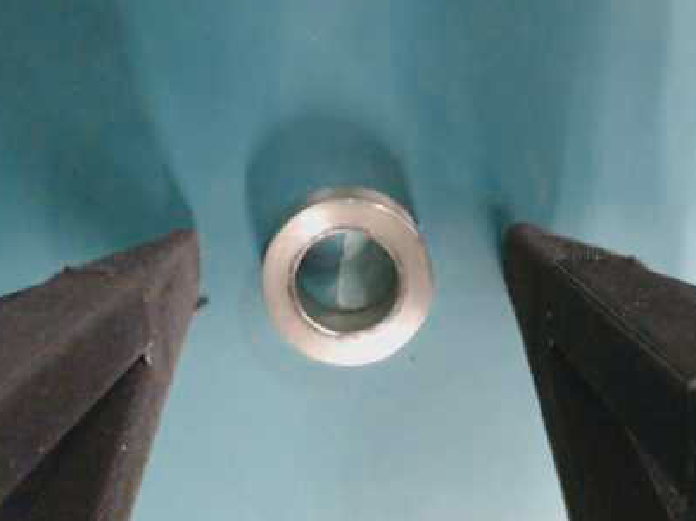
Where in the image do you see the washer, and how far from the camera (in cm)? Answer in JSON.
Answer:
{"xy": [348, 273], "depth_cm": 15.4}

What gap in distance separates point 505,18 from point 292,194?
1.46 inches

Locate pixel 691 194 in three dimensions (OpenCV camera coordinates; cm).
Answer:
(4.7, -0.9, 15.0)

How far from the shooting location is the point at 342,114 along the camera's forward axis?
0.482 feet

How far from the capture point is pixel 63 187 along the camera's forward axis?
0.488 feet

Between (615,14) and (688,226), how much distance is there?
0.102 ft

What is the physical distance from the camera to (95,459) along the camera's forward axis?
12.6cm

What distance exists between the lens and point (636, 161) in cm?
14.9

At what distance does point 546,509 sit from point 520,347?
25 mm

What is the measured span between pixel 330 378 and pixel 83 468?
0.139ft

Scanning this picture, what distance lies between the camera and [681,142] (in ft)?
0.49

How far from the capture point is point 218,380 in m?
0.16

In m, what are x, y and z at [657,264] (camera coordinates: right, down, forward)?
(0.043, 0.001, 0.152)

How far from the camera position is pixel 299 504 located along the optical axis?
0.16 meters

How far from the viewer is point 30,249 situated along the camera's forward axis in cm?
15.1
